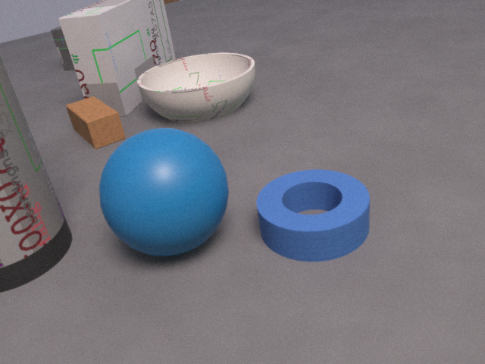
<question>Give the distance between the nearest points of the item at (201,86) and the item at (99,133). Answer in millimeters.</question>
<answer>Approx. 29 millimetres</answer>
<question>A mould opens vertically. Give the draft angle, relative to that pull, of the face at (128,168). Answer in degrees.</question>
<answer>Approx. 54 degrees</answer>
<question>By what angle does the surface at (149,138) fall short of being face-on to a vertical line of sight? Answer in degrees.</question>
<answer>Approx. 7 degrees</answer>
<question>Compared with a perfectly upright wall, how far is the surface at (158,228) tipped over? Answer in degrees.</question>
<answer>Approx. 0 degrees</answer>
